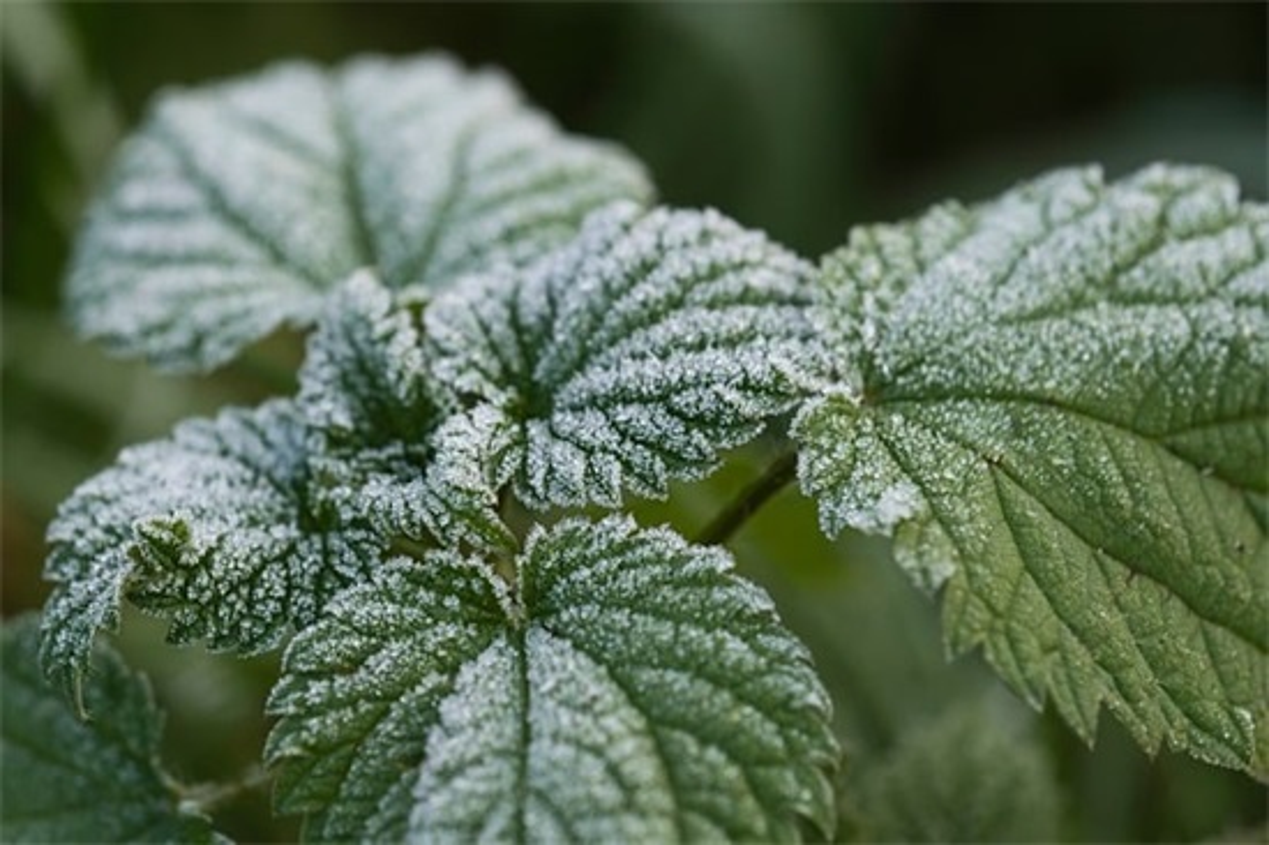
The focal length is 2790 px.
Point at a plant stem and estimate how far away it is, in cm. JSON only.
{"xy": [751, 499], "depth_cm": 21.9}
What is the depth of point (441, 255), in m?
0.26
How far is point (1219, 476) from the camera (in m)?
0.21
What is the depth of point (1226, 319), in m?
0.22
